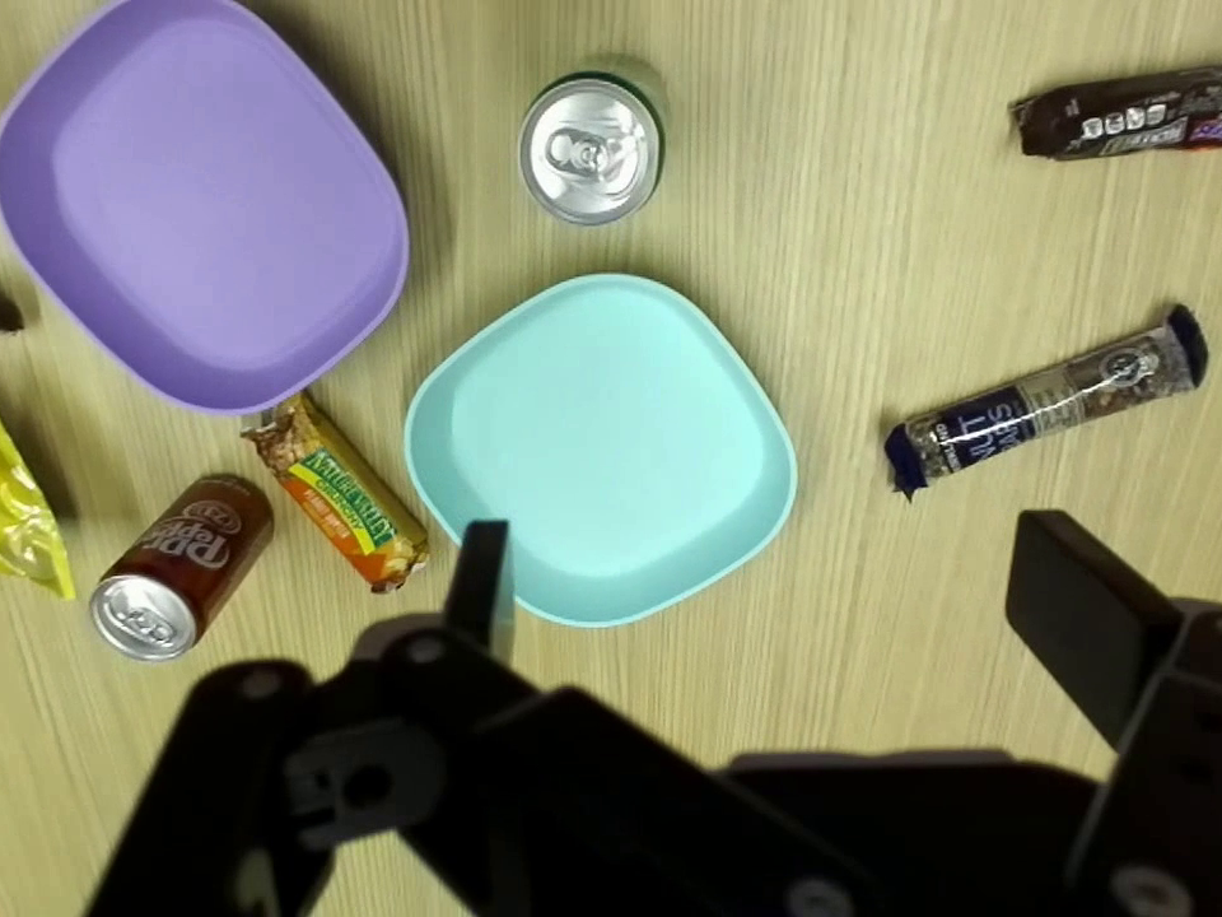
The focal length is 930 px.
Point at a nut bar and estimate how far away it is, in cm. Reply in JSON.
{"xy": [344, 498], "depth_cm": 51.6}
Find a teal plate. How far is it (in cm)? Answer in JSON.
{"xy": [593, 428], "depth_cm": 51.0}
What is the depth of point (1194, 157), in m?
0.427
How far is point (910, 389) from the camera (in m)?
0.488
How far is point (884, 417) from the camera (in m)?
0.495
